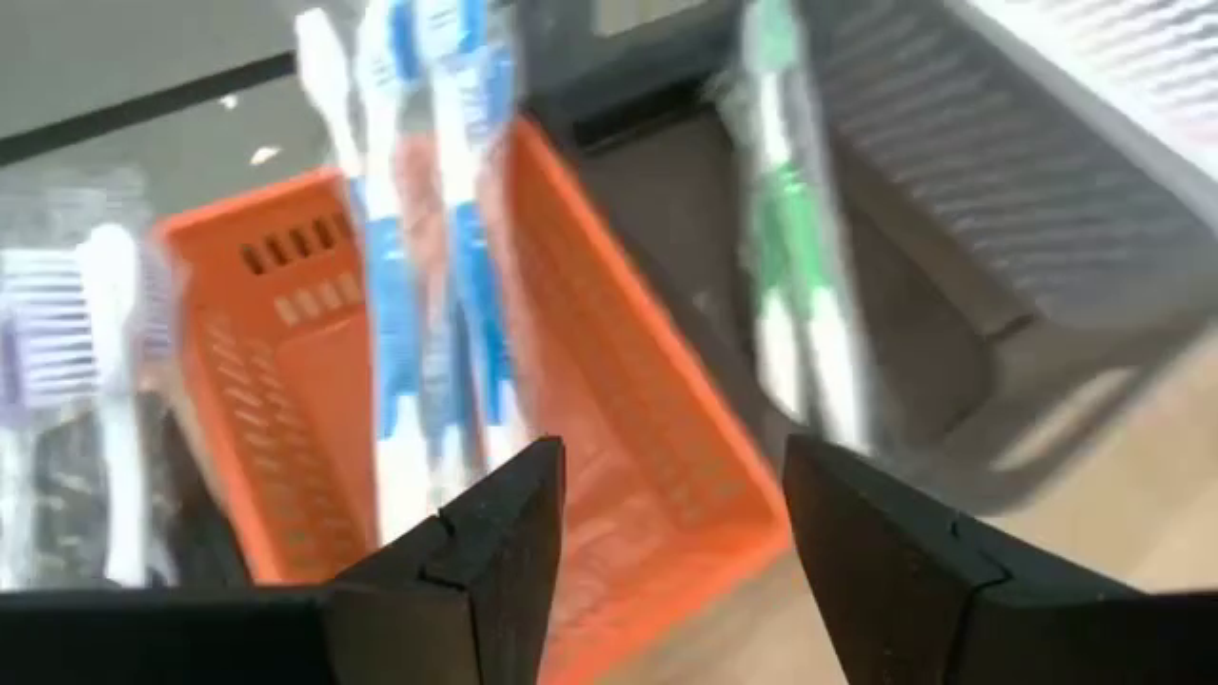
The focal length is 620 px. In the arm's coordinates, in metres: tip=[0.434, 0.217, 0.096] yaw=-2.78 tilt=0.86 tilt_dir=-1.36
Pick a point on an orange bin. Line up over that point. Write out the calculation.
Orange bin: at (674, 501)
Spot straight below the gripper: (596, 554)
Gap right in the image ≈ 0.024 m
Gap up in the image ≈ 0.015 m
Image right, in the arm's axes = (cos(yaw), sin(yaw)) = (cos(-2.78), sin(-2.78)) = (-0.935, -0.354)
Image up, in the arm's axes = (-sin(yaw), cos(yaw)) = (0.354, -0.935)
Move = gap right * image right + gap up * image up = 0.024 * (-0.935, -0.354) + 0.015 * (0.354, -0.935) = (-0.017, -0.023) m
New position = tip + move = (0.434, 0.217) + (-0.017, -0.023) = (0.417, 0.194) m
Distance to move = sqrt((-0.017)^2 + (-0.023)^2) = 0.029 m
Lined up before the move (within 0.02 m)? 0.029 >= 0.02, so no
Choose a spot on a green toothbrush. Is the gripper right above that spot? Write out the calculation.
Green toothbrush: at (809, 339)
Spot straight below the gripper: (596, 554)
Gap right in the image ≈ 0.067 m
Gap up in the image ≈ 0.066 m
Image right, in the arm's axes = (cos(yaw), sin(yaw)) = (cos(-2.78), sin(-2.78)) = (-0.935, -0.354)
Image up, in the arm's axes = (-sin(yaw), cos(yaw)) = (0.354, -0.935)
Move = gap right * image right + gap up * image up = 0.067 * (-0.935, -0.354) + 0.066 * (0.354, -0.935) = (-0.039, -0.085) m
New position = tip + move = (0.434, 0.217) + (-0.039, -0.085) = (0.395, 0.132) m
Distance to move = sqrt((-0.039)^2 + (-0.085)^2) = 0.094 m
Lined up (within 0.02 m)? 0.094 >= 0.02, so no
